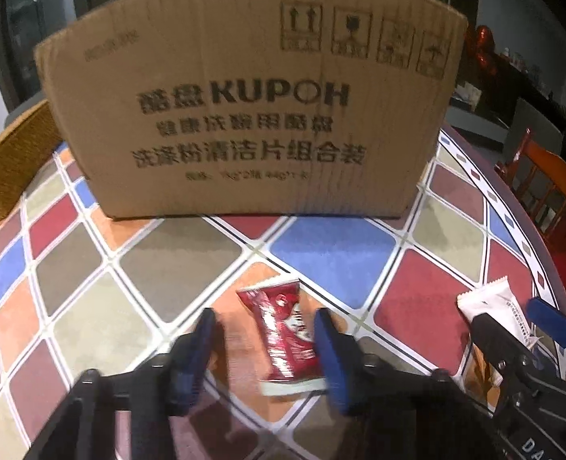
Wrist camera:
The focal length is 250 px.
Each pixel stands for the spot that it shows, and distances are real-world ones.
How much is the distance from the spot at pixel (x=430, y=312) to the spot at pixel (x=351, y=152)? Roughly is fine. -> 11cm.
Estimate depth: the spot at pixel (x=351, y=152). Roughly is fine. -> 13cm.
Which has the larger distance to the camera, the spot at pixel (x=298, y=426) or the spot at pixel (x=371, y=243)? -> The spot at pixel (x=371, y=243).
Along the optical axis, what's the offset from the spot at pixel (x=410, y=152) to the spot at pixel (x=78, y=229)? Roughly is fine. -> 4cm.
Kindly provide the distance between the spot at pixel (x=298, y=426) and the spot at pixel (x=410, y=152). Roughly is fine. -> 16cm.
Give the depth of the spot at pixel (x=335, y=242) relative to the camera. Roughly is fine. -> 16cm.
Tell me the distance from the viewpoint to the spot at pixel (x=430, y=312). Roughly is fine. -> 13cm.
